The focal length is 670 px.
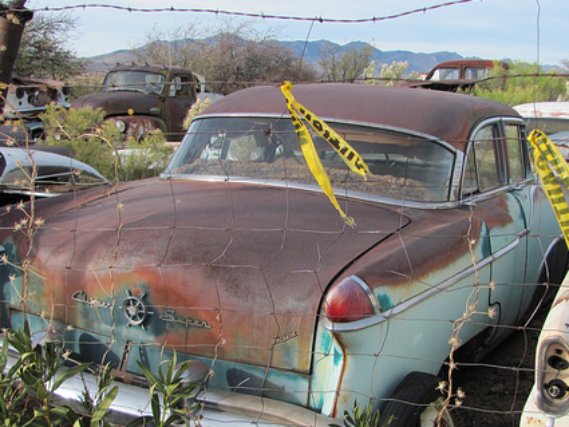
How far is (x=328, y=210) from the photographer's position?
316 cm

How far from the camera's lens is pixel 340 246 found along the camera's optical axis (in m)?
2.72

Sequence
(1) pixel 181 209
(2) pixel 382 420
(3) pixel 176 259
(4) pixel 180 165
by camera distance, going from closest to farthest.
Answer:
(2) pixel 382 420, (3) pixel 176 259, (1) pixel 181 209, (4) pixel 180 165

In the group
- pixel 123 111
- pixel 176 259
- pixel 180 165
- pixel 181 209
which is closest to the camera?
pixel 176 259

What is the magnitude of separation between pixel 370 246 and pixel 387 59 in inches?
1167

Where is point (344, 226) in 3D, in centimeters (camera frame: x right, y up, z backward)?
(27, -6, -295)

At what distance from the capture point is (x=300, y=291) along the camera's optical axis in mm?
2473

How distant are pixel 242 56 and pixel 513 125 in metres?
22.9

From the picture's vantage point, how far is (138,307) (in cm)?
270

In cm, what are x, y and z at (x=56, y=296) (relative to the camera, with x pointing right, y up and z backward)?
(-99, -36, -293)

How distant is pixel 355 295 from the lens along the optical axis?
2362 millimetres

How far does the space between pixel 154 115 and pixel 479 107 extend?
9.61 metres

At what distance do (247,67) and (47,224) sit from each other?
78.6ft

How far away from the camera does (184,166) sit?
4025mm

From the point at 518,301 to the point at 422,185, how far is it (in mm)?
1081

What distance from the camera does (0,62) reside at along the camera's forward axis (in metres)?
3.08

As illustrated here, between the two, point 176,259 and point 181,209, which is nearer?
point 176,259

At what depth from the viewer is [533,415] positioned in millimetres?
2363

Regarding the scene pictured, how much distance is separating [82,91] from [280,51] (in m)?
9.54

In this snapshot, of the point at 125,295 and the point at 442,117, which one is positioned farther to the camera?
the point at 442,117

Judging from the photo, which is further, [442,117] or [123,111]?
[123,111]

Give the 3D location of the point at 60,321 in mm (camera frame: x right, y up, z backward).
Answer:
(-974, -474, -2932)

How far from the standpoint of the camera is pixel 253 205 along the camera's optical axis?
3.24 metres
